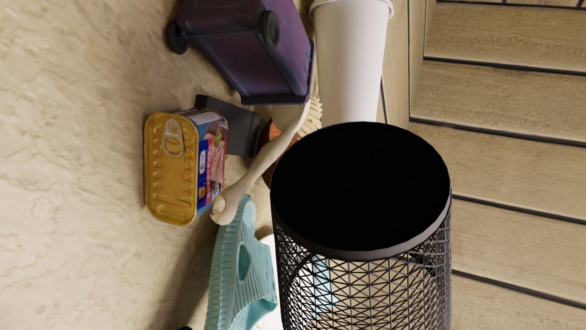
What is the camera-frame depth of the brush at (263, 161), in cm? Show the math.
Opposite edges: (294, 104), (218, 224)
True size across the view ≈ 15.7 cm
Size in pixels = √((294 - 218)² + (224 - 104)²) = 142 px
Focal length ≈ 420 px
Depth = focal length × true size / size in pixels = 420 × 15.7 / 142 = 46.4 cm
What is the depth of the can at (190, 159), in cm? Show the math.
Opposite edges: (185, 110), (185, 225)
True size across the view ≈ 10.5 cm
Size in pixels = 225 - 110 = 115 px
Depth = focal length × true size / size in pixels = 420 × 10.5 / 115 = 38.3 cm
